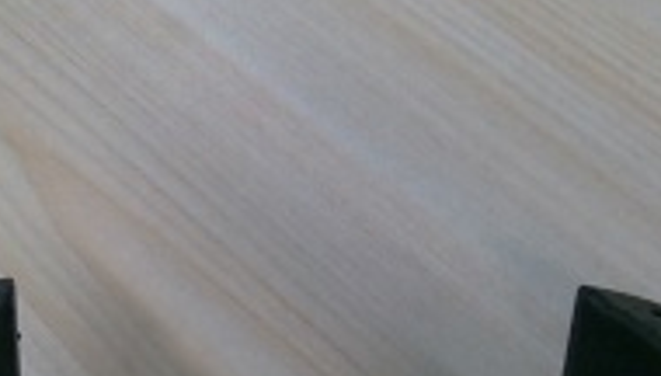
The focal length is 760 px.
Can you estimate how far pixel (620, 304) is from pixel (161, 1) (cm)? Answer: Approx. 10.2 centimetres
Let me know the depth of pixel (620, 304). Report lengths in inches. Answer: Approx. 3.5 inches
